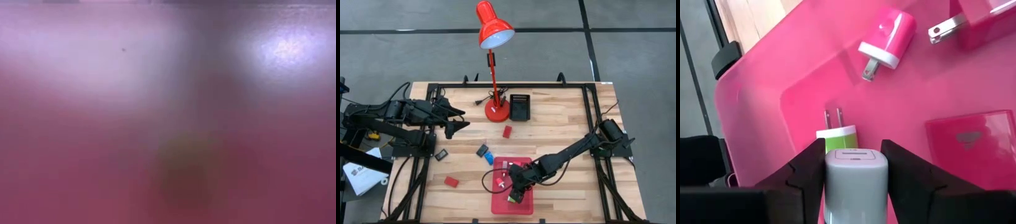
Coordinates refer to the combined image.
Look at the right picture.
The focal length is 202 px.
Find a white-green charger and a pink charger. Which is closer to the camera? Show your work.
White-green charger: at (841, 142), depth ~ 16.6 cm
Pink charger: at (887, 37), depth ~ 14.2 cm
Depths: 14.2 < 16.6
Answer: pink charger
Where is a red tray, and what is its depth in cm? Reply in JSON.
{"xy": [760, 68], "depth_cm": 18.5}
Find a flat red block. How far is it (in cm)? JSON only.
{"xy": [969, 146], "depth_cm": 11.8}
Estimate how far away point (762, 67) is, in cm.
18.5
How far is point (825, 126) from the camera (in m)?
0.202
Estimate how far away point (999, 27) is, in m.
0.112
